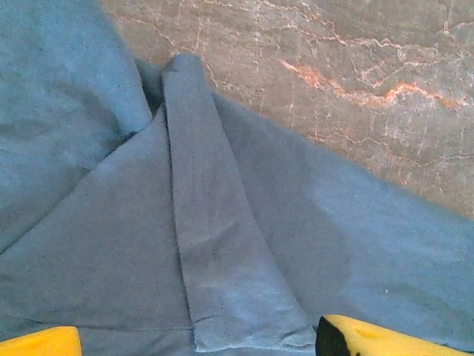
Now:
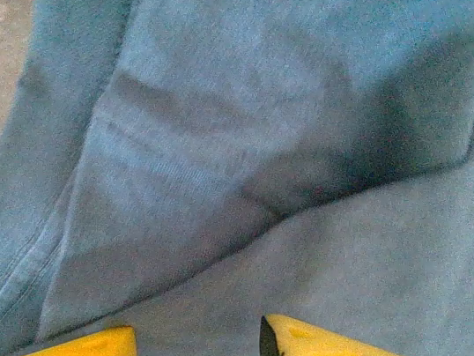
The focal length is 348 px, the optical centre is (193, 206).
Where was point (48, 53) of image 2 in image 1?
out of view
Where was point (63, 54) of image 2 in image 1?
out of view
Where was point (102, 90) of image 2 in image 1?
out of view
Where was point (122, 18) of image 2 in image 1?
out of view
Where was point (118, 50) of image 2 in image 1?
out of view
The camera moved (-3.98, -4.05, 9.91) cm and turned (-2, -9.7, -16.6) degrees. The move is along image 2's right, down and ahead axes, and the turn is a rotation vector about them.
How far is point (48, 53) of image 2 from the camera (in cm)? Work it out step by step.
Same point in image 1: out of view, so can't triangulate
Depth ≈ 8.2 cm
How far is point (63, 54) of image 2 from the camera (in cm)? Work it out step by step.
Same point in image 1: out of view, so can't triangulate
Depth ≈ 8.2 cm
